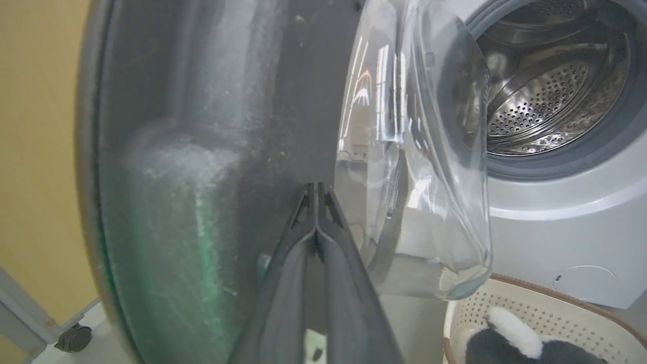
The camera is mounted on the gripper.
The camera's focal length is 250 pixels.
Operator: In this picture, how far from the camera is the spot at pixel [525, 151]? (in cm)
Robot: 47cm
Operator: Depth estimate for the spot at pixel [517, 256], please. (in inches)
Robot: 21in
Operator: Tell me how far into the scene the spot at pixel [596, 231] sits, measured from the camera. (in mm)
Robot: 441mm
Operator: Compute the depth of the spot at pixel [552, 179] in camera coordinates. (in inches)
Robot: 18in
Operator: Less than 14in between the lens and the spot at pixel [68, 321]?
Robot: no
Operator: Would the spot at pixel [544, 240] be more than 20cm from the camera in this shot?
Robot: yes
